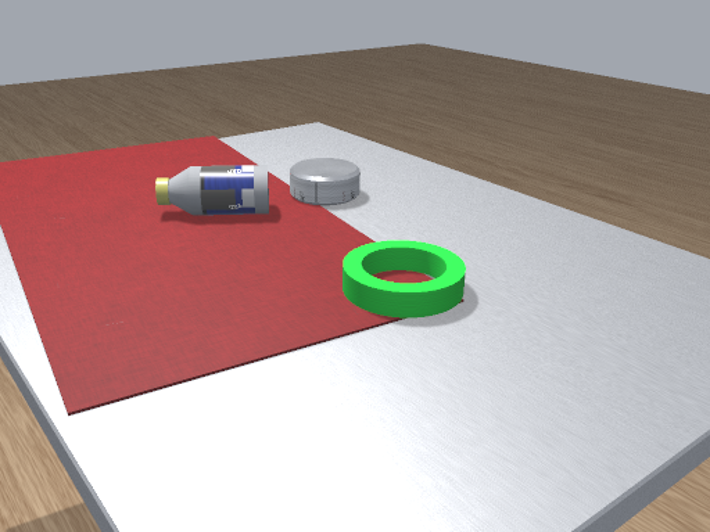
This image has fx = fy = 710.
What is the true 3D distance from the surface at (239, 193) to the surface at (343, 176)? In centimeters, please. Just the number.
12.7
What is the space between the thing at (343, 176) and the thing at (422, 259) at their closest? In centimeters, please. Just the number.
16.5
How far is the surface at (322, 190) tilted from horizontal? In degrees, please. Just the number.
90
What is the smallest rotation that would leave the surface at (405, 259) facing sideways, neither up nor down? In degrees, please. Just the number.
0
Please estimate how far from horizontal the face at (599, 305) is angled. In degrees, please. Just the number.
0
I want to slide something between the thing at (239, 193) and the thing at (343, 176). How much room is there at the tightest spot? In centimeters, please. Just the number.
3.1
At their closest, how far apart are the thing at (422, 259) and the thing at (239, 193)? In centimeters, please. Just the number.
15.7
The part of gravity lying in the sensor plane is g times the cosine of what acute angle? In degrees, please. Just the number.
25
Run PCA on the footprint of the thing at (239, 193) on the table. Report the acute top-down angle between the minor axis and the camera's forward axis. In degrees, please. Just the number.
6
